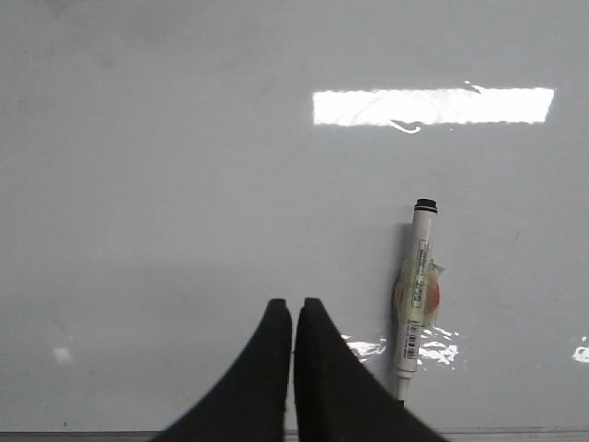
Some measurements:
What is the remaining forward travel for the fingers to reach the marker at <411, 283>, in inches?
6.3
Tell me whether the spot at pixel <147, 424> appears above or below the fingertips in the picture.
below
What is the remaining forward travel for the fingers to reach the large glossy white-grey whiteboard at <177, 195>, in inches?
8.3
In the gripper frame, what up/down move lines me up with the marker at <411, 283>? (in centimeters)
down by 8.1
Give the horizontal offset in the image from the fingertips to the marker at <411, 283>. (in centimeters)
right by 7.9
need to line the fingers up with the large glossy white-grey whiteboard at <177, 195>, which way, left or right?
left
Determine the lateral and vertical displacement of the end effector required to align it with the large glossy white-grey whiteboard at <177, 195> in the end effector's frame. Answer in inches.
left by 3.2, then down by 1.5
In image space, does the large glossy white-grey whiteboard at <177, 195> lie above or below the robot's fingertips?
above
